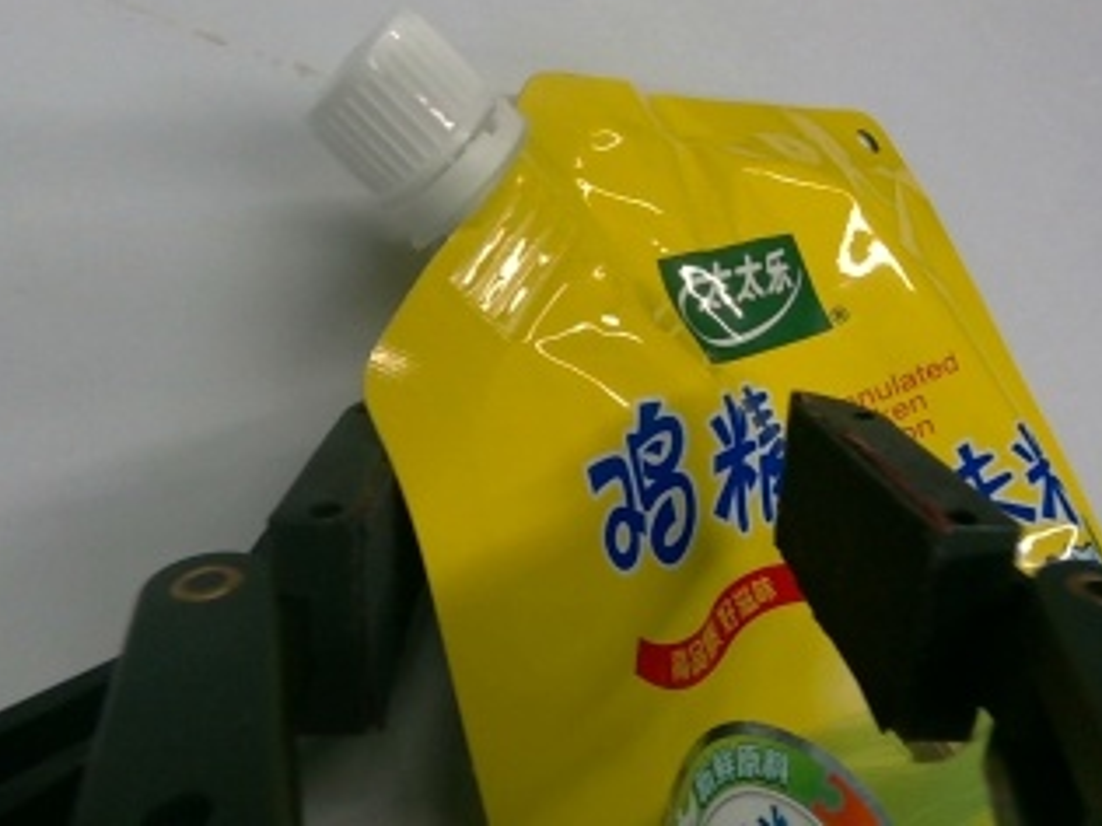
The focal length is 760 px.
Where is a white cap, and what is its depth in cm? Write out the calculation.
Location: (414, 124)
Edge pixels: (347, 58), (480, 192)
Span in the image = √((480 − 347)² + (192 − 58)²) = 189 px
Actual span ≈ 2.4 cm
Distance from the camera = focal length × actual span / span in the image = 760 × 2.4 / 189 = 9.7 cm
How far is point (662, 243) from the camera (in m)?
0.10
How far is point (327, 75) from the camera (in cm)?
12.1
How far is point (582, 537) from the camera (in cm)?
9.6
